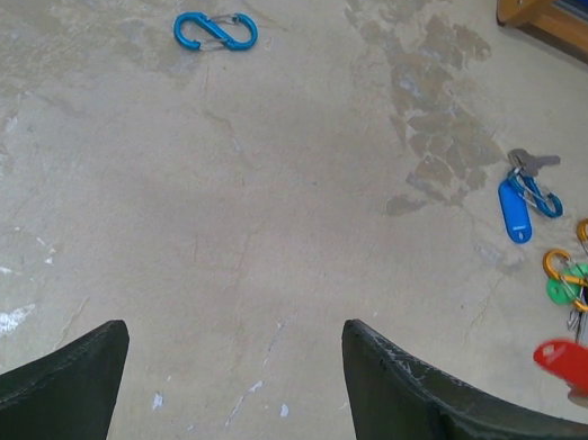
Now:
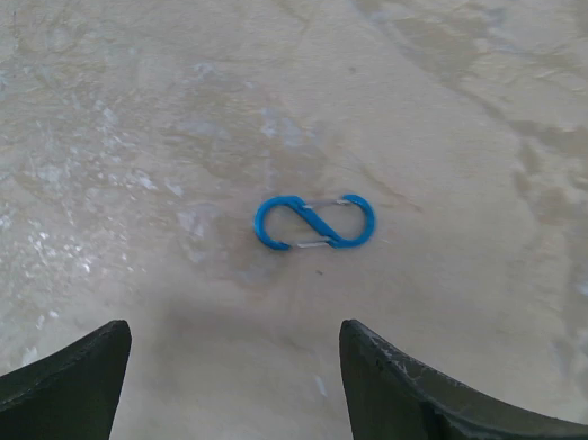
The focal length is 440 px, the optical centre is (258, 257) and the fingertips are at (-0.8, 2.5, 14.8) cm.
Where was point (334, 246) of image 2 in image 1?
[232, 49]
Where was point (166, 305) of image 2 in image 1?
[116, 88]
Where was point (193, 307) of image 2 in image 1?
[136, 89]
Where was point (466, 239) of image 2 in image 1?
[321, 50]
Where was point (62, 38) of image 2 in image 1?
out of view
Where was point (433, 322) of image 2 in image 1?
[307, 102]
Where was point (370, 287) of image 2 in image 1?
[260, 78]
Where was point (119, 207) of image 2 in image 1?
[72, 19]
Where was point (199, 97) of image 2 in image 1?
out of view
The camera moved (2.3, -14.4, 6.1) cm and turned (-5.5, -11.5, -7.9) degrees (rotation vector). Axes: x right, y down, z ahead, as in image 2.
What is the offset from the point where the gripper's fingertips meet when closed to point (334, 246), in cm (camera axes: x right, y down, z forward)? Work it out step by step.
Match in image 1: (232, 49)
Lens distortion: small
Corrected for the turn = (232, 49) rotated by (5.5, 11.5, 7.9) degrees = (356, -4)
Parallax in y = -4 - 246 = -250 px
Pixels from centre = -4 - 257 = -261 px
Depth = (focal length × move down - pixels from centre × move ahead) / parallax = (440 × (-14.4) - (-261) × 6.1) / (-250) = (-6336 - (-1592.1)) / (-250) = -4743.9 / (-250) = 19.0 cm
Right of the camera = (x - centre x) × depth / focal length = (334 - 258) × 19.0 / 440 = 3.3 cm
Down from the camera = (y - centre y) × depth / focal length = (246 - 257) × 19.0 / 440 = -0.5 cm
From the fingertips = (right, down, depth) - fingertips = (3.3, -0.5, 19.0) - (-0.8, 2.5, 14.8) = (4.1, -3.0, 4.2) cm
If I closed now, would that point be between the fingertips? no
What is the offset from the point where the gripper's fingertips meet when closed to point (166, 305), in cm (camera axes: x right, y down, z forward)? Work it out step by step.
Match in image 1: (116, 88)
Lens distortion: small
Corrected for the turn = (116, 88) rotated by (5.5, 11.5, 7.9) degrees = (232, 33)
Parallax in y = 33 - 305 = -272 px
Pixels from centre = 33 - 257 = -224 px
Depth = (focal length × move down - pixels from centre × move ahead) / parallax = (440 × (-14.4) - (-224) × 6.1) / (-272) = (-6336 - (-1366.4)) / (-272) = -4969.6 / (-272) = 18.3 cm
Right of the camera = (x - centre x) × depth / focal length = (166 - 258) × 18.3 / 440 = -3.8 cm
Down from the camera = (y - centre y) × depth / focal length = (305 - 257) × 18.3 / 440 = 2.0 cm
From the fingertips = (right, down, depth) - fingertips = (-3.8, 2.0, 18.3) - (-0.8, 2.5, 14.8) = (-3.0, -0.5, 3.5) cm
If I closed now, would that point be between the fingertips? no
